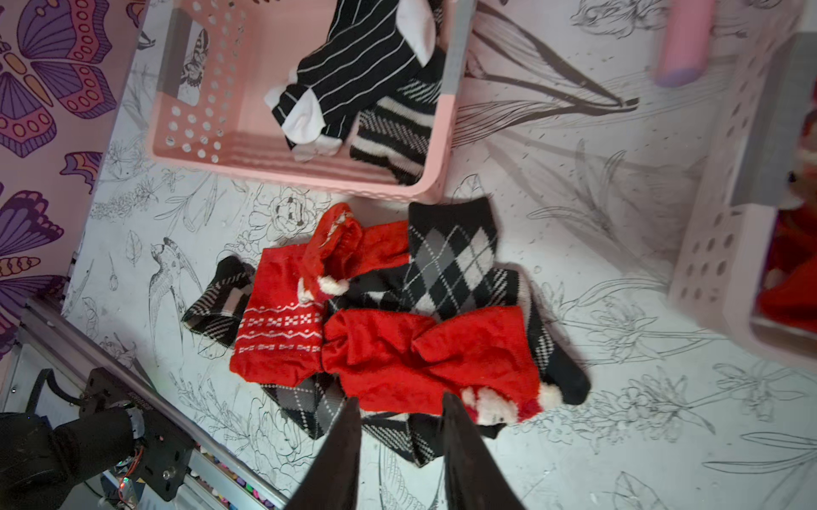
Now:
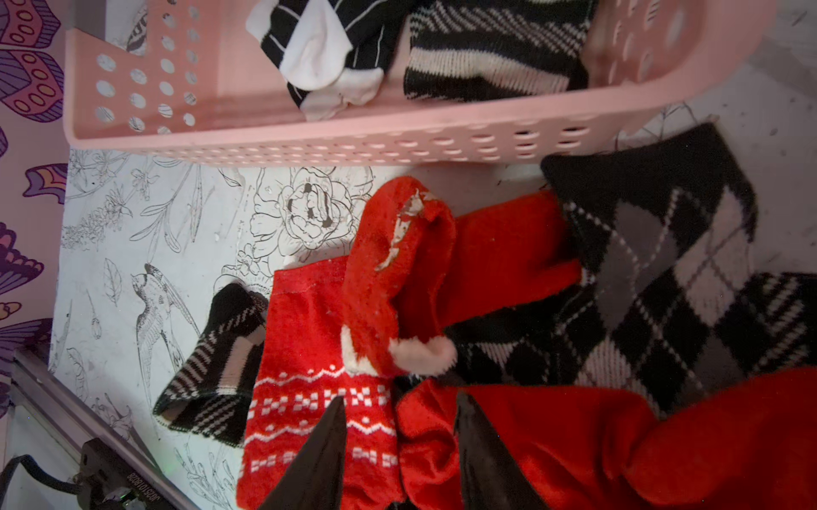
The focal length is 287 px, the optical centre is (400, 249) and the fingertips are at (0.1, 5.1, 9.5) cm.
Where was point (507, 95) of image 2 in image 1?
[396, 169]
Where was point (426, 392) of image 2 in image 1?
[339, 315]
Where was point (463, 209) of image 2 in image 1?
[369, 223]
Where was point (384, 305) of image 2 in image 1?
[318, 261]
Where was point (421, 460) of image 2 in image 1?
[331, 347]
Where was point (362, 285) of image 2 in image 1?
[311, 255]
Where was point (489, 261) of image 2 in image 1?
[372, 249]
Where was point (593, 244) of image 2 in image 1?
[414, 245]
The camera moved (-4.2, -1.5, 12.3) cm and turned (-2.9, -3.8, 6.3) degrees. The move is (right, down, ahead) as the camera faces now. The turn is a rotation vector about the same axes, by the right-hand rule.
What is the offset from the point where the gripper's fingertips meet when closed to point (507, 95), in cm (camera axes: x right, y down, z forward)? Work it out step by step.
Match in image 1: (396, 169)
Lens distortion: small
With the camera's turn undone = (396, 169) rotated by (2.9, 3.8, -6.3) degrees = (405, 153)
Shift in x = 405 - 507 = -102 px
Pixels from centre = 405 - 400 = 5 px
Depth = (focal length * move right - pixels from centre * move ahead) / shift = (287 * (-4.2) - 5 * 12.3) / (-102) = (-1205.4 - 61.5) / (-102) = -1266.9 / (-102) = 12.4 cm
Right of the camera ≈ 4.6 cm
Down from the camera ≈ -6.2 cm
Offset = (right, down, depth) - fingertips = (4.6, -6.2, 12.4) - (0.1, 5.1, 9.5) = (4.5, -11.3, 2.9) cm
Between the fingers? no
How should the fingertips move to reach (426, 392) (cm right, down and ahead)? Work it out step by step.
Match in image 1: (339, 315)
Lens distortion: small
With the camera's turn undone = (339, 315) rotated by (2.9, 3.8, -6.3) degrees = (366, 304)
Shift in y = 304 - 392 = -88 px
Pixels from centre = 304 - 249 = 55 px
Depth = (focal length * move down - pixels from centre * move ahead) / shift = (287 * (-1.5) - 55 * 12.3) / (-88) = (-430.5 - 676.5) / (-88) = -1107 / (-88) = 12.6 cm
Right of the camera ≈ 1.1 cm
Down from the camera ≈ 5.8 cm
Offset = (right, down, depth) - fingertips = (1.1, 5.8, 12.6) - (0.1, 5.1, 9.5) = (1.0, 0.7, 3.1) cm
Between the fingers? no
